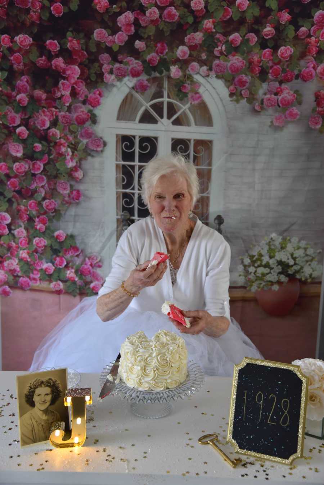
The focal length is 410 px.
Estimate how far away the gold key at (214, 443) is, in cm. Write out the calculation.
Endpoints: (203, 435), (241, 463)
True size ≈ 14.4 cm
Size in the image = √((241 − 203)² + (463 − 435)²) = 47 px
Depth = focal length × true size / size in the image = 410 × 14.4 / 47 = 125.6 cm
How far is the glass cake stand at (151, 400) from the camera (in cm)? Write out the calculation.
Endpoints: (99, 382), (203, 383)
True size ≈ 34.4 cm
Size in the image = √((203 − 99)² + (383 − 382)²) = 104 px
Depth = focal length × true size / size in the image = 410 × 34.4 / 104 = 135.6 cm
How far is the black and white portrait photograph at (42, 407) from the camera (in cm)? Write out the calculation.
Endpoints: (43, 371), (43, 442)
True size ≈ 21.5 cm
Size in the image = 442 − 371 = 71 px
Depth = focal length × true size / size in the image = 410 × 21.5 / 71 = 124.2 cm
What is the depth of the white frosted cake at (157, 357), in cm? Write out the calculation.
Endpoints: (119, 361), (188, 361)
True size ≈ 22.1 cm
Size in the image = 188 − 119 = 69 px
Depth = focal length × true size / size in the image = 410 × 22.1 / 69 = 131.3 cm
